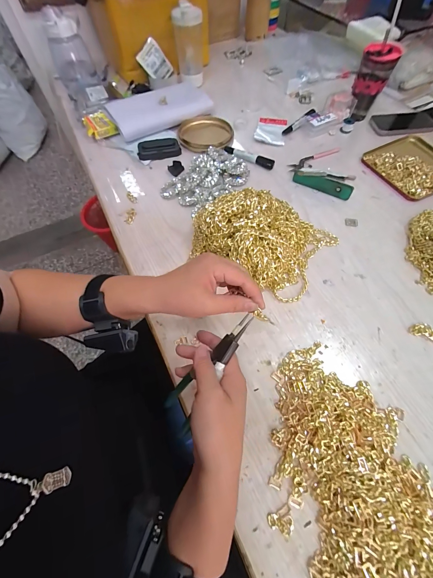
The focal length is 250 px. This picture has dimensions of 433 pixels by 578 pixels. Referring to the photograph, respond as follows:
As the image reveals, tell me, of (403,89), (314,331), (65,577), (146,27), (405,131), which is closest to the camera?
(65,577)

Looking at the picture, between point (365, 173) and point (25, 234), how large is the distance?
170.2 cm

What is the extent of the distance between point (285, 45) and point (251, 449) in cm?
116.4

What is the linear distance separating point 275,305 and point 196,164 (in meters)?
0.390

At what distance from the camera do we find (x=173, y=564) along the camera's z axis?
8.75 inches

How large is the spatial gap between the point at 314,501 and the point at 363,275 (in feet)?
1.216

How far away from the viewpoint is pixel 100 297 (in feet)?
1.029

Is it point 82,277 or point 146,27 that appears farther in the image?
point 146,27

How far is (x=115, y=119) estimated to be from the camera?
0.661 meters

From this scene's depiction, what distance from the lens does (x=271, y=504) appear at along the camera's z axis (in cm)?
32.3

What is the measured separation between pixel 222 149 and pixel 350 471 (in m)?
0.684

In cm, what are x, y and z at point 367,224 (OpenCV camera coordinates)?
(32.1, -13.7, 53.6)

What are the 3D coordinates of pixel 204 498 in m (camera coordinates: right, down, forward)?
(-0.011, 0.192, 0.232)

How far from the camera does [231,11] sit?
2.982ft

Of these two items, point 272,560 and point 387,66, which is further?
point 387,66

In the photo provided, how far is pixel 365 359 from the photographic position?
40.7 cm

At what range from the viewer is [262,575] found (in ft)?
0.962

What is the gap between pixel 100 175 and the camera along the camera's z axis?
0.630 metres

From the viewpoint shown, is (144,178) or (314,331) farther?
(144,178)

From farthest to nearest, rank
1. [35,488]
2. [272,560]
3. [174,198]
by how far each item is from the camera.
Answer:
[174,198]
[272,560]
[35,488]

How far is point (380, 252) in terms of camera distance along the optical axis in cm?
50.2

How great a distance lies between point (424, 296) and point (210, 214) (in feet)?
1.362

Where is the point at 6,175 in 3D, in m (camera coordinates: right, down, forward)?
(-1.444, -0.778, 1.736)
